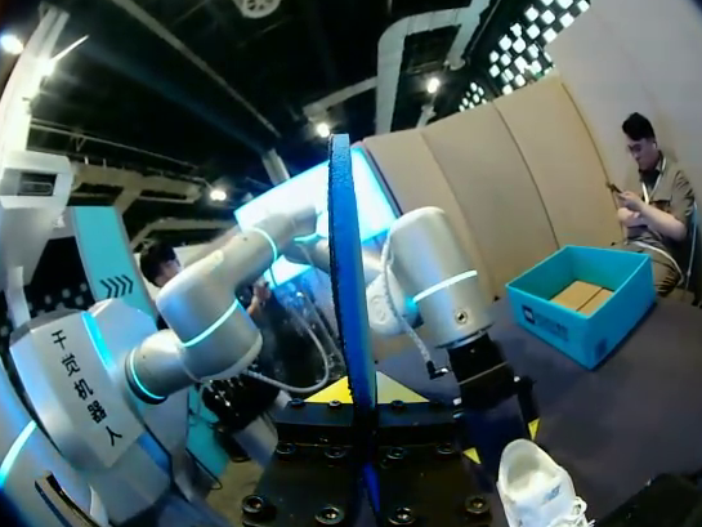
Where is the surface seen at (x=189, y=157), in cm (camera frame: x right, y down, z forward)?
(-288.0, -189.1, 395.7)

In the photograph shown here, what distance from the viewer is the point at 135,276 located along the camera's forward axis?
1.936 metres

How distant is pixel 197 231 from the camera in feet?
18.296

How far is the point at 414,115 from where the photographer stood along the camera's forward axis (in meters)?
5.237

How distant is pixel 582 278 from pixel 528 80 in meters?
4.446

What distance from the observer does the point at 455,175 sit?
2.191m

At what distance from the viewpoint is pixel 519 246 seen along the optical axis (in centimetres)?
216.7

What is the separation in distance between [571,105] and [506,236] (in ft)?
5.129

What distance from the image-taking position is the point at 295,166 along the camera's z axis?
552.1cm

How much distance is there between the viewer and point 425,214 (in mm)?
357

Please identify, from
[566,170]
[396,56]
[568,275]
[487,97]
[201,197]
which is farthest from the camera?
[201,197]

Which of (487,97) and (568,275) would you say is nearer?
(568,275)

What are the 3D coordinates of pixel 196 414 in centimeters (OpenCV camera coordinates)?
(-147.3, 137.7, 194.8)

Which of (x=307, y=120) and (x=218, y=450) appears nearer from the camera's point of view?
(x=218, y=450)

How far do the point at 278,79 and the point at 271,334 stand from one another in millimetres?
3622

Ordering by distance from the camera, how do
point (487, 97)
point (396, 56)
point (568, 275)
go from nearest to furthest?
point (568, 275) < point (396, 56) < point (487, 97)

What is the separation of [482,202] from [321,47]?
3.197m

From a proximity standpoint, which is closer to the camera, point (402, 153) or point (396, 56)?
point (402, 153)

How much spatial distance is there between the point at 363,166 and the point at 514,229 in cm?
148.2

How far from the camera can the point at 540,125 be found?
6.012 ft

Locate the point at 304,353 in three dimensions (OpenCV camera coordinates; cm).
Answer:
(-41.2, 78.2, 225.8)

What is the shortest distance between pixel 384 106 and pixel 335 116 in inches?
39.44

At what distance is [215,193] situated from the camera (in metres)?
5.184
